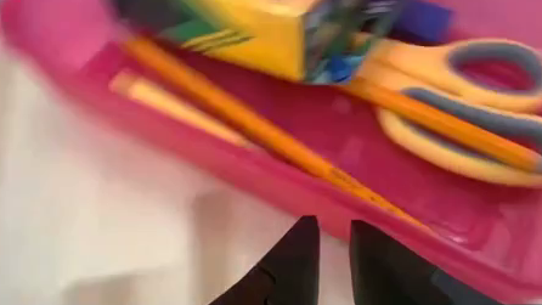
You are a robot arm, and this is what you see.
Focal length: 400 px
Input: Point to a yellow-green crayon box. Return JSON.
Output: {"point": [244, 5]}
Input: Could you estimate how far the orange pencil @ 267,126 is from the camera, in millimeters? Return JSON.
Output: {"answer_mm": 152}
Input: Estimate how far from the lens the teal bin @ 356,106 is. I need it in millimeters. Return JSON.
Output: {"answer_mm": null}
